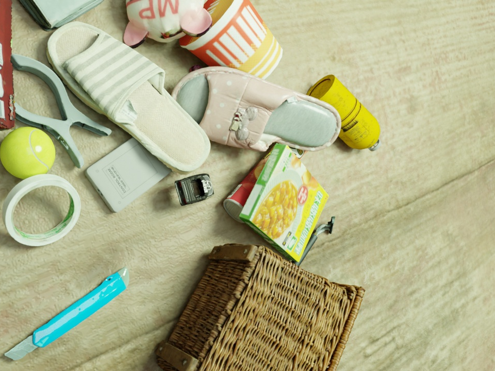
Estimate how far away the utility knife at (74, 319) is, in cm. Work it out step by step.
Opposite edges: (11, 359), (128, 273)
Real span parallel to the image plane ≈ 19.0 cm
Apparent span = √((128 − 11)² + (359 − 273)²) = 145 px
Focal length ≈ 470 px
Distance from the camera = focal length × real span / apparent span = 470 × 19.0 / 145 = 61.6 cm
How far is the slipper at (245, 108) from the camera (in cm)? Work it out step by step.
Opposite edges: (174, 87), (332, 144)
Real span parallel to the image plane ≈ 25.6 cm
Apparent span = √((332 − 174)² + (144 − 87)²) = 168 px
Distance from the camera = focal length × real span / apparent span = 470 × 25.6 / 168 = 71.6 cm
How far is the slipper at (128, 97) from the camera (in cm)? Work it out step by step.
Opposite edges: (52, 33), (210, 152)
Real span parallel to the image plane ≈ 27.7 cm
Apparent span = √((210 − 52)² + (152 − 33)²) = 198 px
Distance from the camera = focal length × real span / apparent span = 470 × 27.7 / 198 = 65.8 cm
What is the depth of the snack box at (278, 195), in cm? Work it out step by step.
Opposite edges: (276, 144), (298, 261)
Real span parallel to the image plane ≈ 19.1 cm
Apparent span = √((298 − 276)² + (261 − 144)²) = 119 px
Distance from the camera = focal length × real span / apparent span = 470 × 19.1 / 119 = 75.4 cm
